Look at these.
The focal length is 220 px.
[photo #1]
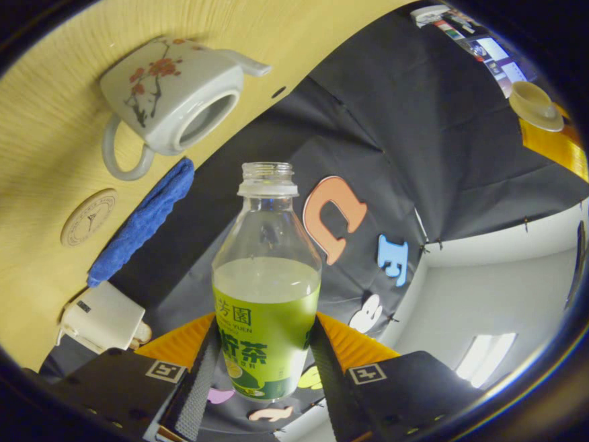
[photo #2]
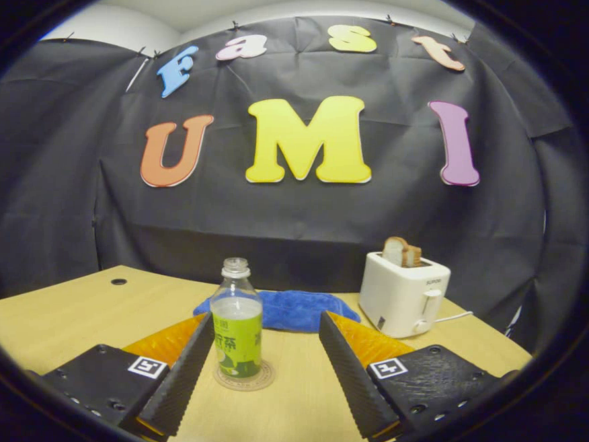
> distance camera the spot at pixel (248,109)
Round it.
63 centimeters
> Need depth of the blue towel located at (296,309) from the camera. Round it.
46 centimeters
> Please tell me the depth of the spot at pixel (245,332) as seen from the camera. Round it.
20 centimeters
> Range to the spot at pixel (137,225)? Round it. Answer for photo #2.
71 centimeters
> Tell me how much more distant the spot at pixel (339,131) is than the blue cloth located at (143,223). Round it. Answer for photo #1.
56 centimeters
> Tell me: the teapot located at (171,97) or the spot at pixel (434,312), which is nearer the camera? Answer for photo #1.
The teapot located at (171,97)
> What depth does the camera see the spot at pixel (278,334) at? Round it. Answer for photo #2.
38 centimeters
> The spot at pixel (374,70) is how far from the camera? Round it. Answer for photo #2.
54 centimeters
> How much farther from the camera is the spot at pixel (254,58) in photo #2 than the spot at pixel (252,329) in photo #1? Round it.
52 centimeters
